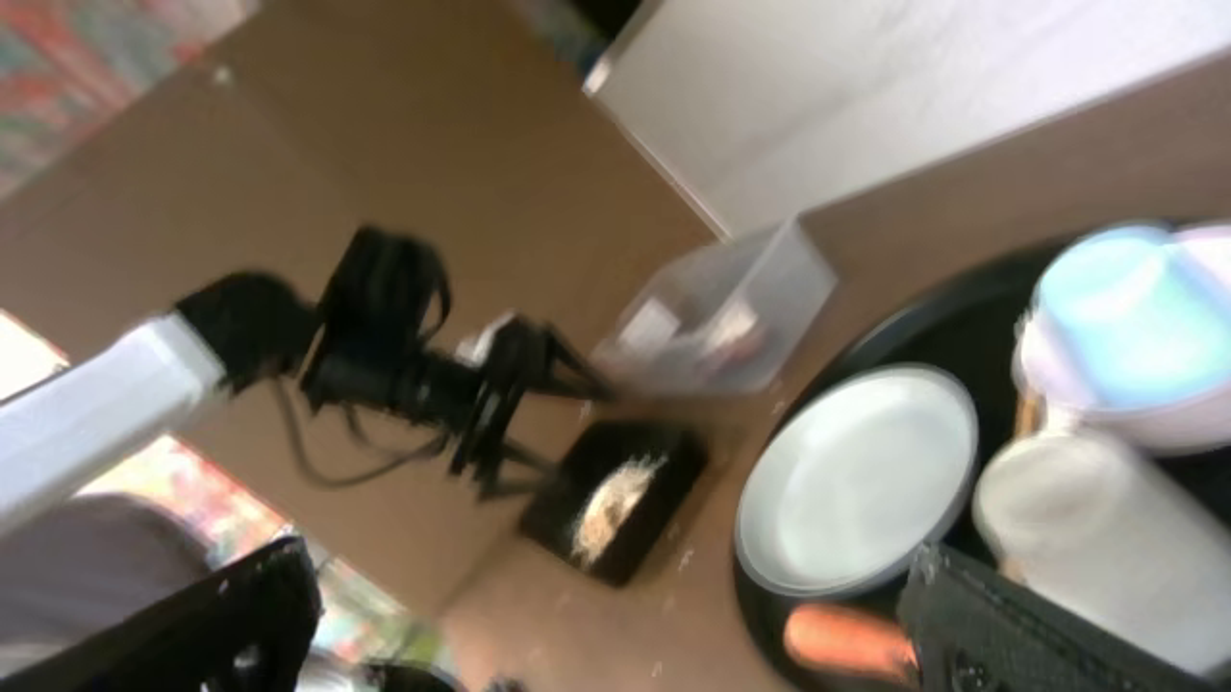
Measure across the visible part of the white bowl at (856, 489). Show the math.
Actual span ≈ 19.0 cm
Edges: (756, 582), (963, 386)
Apparent span = √((963 - 756)² + (582 - 386)²) = 285 px
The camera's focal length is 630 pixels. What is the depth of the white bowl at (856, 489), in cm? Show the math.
Depth = focal length × actual span / apparent span = 630 × 19.0 / 285 = 42.0 cm
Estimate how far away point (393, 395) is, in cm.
43.2
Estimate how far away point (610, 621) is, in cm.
55.2
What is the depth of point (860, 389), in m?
0.494
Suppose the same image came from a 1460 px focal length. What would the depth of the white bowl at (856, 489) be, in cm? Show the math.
Depth = focal length × actual span / apparent span = 1460 × 19.0 / 285 = 97.3 cm
